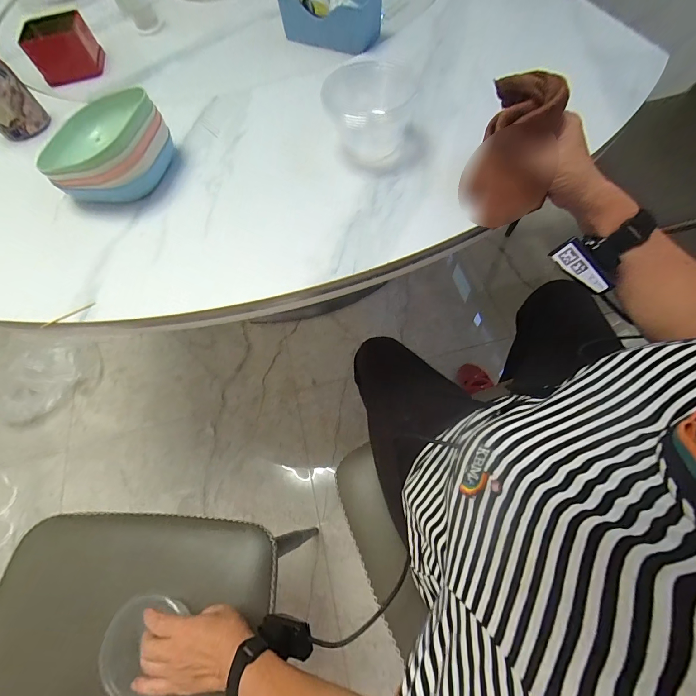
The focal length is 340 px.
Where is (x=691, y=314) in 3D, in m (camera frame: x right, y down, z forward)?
(0.348, -0.034, 0.342)

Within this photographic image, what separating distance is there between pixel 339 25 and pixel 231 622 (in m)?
0.931

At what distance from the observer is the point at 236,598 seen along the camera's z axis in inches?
19.14

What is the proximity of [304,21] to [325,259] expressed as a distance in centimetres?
55.2

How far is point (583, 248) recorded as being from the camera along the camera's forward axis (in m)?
0.360

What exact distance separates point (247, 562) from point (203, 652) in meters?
0.137

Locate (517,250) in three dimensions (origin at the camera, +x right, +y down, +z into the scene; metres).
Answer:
(0.565, -0.324, 1.123)

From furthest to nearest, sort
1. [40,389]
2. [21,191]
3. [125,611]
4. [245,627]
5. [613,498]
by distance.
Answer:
1. [40,389]
2. [21,191]
3. [125,611]
4. [245,627]
5. [613,498]

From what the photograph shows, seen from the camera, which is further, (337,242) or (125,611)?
(125,611)

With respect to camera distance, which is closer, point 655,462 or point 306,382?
point 655,462

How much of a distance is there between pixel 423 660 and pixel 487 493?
11.1 cm

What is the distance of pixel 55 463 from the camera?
101.4cm

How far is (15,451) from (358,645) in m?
1.127

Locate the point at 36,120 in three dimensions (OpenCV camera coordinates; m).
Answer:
(-0.469, -0.343, 0.507)

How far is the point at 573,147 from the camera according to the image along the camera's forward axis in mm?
340

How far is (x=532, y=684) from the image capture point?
0.507 feet

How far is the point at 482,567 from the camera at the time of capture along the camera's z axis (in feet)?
0.688

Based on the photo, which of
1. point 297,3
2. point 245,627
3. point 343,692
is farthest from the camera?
point 297,3

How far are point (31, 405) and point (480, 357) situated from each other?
4.622ft

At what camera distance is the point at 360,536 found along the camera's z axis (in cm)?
51.6

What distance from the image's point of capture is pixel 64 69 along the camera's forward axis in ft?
1.969

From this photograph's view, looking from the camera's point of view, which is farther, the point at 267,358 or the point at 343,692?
the point at 267,358

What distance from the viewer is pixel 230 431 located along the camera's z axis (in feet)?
3.371
